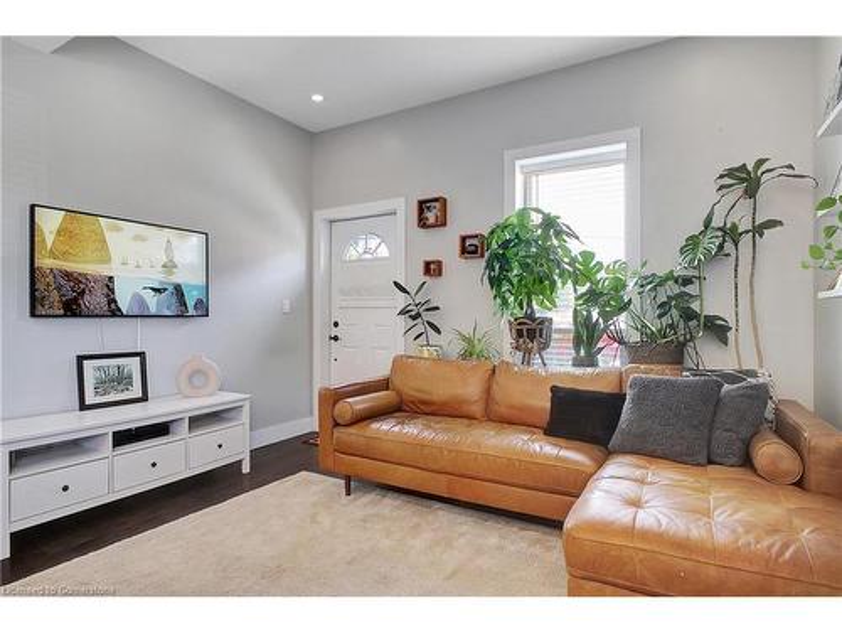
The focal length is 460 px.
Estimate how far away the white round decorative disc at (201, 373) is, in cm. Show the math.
Edge pixels: (176, 376), (220, 376)
True size ≈ 31.2 cm
Apparent size = 220 − 176 = 44 px
Depth = focal length × true size ÷ apparent size = 460 × 31.2 ÷ 44 = 326.2 cm
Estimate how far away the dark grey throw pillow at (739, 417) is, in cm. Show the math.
Edge pixels: (748, 379), (729, 466)
True size ≈ 38.9 cm
Apparent size = √((748 − 729)² + (466 − 379)²) = 89 px
Depth = focal length × true size ÷ apparent size = 460 × 38.9 ÷ 89 = 201.1 cm
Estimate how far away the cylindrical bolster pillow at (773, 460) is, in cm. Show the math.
Edge pixels: (751, 441), (798, 481)
True size ≈ 24.0 cm
Apparent size = √((798 − 751)² + (481 − 441)²) = 62 px
Depth = focal length × true size ÷ apparent size = 460 × 24.0 ÷ 62 = 178.1 cm
